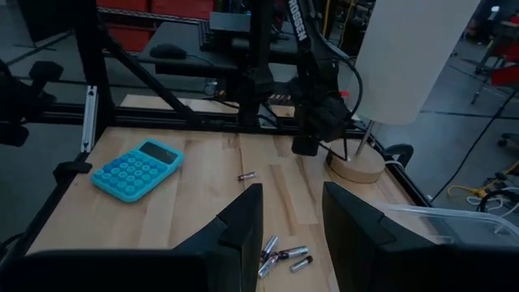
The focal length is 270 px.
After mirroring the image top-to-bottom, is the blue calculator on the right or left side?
left

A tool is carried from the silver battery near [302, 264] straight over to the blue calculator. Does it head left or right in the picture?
left

